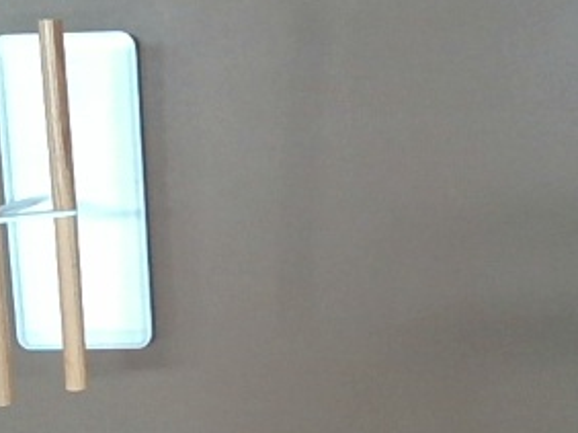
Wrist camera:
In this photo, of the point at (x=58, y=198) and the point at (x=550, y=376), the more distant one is the point at (x=550, y=376).
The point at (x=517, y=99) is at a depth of 58.8 cm.
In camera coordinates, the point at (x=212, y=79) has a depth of 59.9 cm.
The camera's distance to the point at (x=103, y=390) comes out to 62.8 cm.
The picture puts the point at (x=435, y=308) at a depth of 60.7 cm.
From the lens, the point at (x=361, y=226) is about 60.4 cm away.
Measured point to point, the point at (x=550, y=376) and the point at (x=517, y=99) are 21.5 cm apart.
